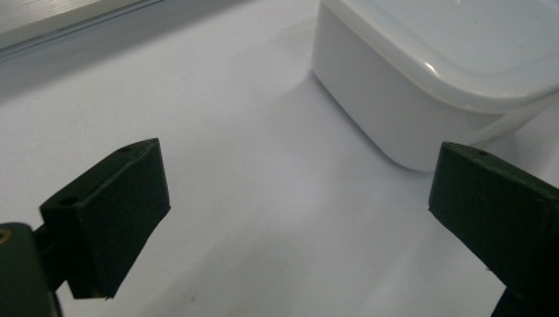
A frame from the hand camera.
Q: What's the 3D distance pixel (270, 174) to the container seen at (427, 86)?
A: about 8.5 cm
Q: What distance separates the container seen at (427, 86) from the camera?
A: about 12.1 cm
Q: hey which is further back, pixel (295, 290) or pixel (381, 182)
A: pixel (381, 182)
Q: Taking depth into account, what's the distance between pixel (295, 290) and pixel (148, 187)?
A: about 7.7 cm
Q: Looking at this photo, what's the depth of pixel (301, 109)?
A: about 18.9 cm
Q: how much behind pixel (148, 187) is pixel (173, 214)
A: about 5.3 cm
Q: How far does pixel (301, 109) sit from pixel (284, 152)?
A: about 3.6 cm
